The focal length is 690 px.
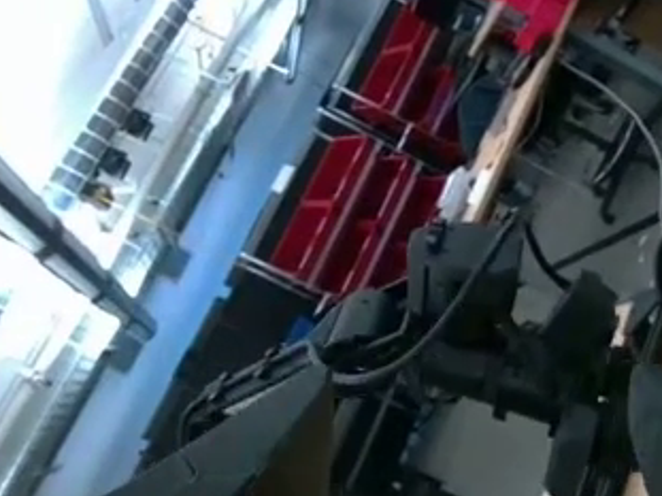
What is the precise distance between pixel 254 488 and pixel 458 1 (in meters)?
4.88

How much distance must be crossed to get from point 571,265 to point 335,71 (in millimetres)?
2593

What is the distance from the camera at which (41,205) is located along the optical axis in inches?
113.71

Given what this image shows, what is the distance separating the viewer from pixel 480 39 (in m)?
3.89

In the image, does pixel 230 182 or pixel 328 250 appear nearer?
pixel 328 250

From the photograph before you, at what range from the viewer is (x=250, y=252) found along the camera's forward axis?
4.82 m

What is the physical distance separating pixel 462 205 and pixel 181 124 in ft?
8.84

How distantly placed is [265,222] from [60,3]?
179.1cm

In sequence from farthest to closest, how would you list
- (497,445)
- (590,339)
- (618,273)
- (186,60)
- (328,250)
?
(186,60) → (328,250) → (497,445) → (618,273) → (590,339)

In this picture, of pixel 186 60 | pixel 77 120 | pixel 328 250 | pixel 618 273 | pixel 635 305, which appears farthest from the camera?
pixel 186 60

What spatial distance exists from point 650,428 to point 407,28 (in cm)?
533.6

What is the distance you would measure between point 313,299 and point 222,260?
762 millimetres

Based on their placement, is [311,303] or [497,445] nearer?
[497,445]

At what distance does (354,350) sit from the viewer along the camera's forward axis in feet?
1.63

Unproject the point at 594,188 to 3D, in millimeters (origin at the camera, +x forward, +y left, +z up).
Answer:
(3453, -1374, 310)

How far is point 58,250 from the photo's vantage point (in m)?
3.26

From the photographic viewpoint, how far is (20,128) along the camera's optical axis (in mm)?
3938

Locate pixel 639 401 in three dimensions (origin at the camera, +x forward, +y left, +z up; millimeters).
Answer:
(96, -46, -23)

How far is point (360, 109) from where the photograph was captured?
16.432ft

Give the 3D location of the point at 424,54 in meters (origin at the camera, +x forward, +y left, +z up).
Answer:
(5.006, -0.693, 1.403)

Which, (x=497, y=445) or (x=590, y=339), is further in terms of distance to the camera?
(x=497, y=445)

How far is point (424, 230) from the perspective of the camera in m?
0.47

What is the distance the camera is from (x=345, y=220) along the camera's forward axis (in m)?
4.68
